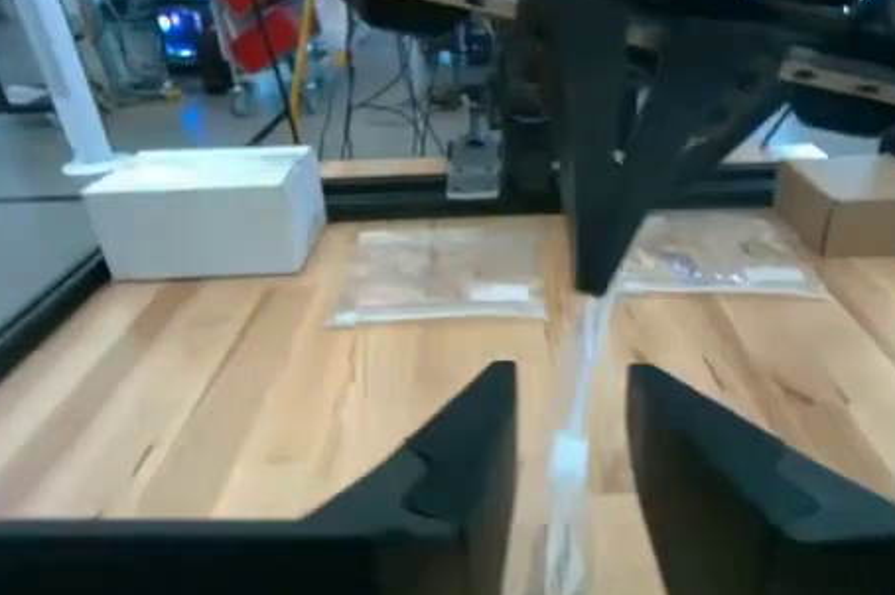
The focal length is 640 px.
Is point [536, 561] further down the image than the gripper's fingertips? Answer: yep
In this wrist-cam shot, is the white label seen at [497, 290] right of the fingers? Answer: nope
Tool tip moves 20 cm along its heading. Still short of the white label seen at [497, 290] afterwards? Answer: yep
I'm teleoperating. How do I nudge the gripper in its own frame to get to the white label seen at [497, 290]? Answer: 2.7 cm left, 11.9 cm down, 37.2 cm forward
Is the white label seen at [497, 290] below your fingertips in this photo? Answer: nope
